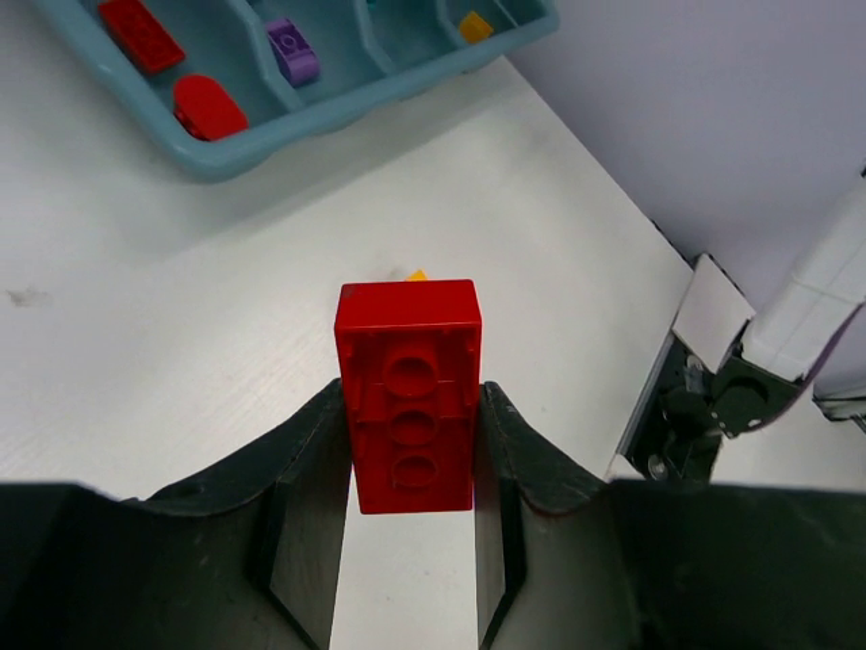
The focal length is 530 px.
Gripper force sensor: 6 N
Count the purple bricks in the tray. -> There is one purple brick in the tray.
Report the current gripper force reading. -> The gripper force reading is 6 N.
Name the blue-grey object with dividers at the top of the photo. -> It is a tray with compartments.
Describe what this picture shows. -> A dark gripper holds a red toy brick above a pale tabletop, with a blue-grey compartment tray of colourful pieces at the top and part of a white and black device on the right.
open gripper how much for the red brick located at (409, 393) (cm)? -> 3
